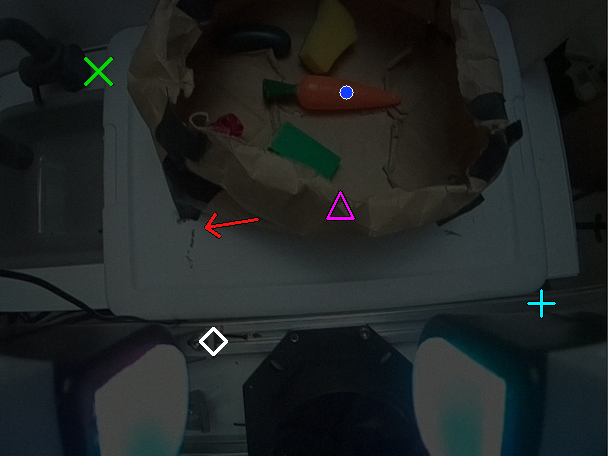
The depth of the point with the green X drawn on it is 28.9cm.
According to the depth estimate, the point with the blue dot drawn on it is 26.7cm from the camera.
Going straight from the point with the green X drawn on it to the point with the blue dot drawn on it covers 23.8cm.
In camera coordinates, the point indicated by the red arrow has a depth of 27.5cm.
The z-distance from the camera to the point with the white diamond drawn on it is 26.5cm.
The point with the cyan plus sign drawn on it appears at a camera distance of 26.6cm.
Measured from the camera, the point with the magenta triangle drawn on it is 18.0cm away.
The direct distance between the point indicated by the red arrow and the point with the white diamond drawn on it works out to 9.8cm.
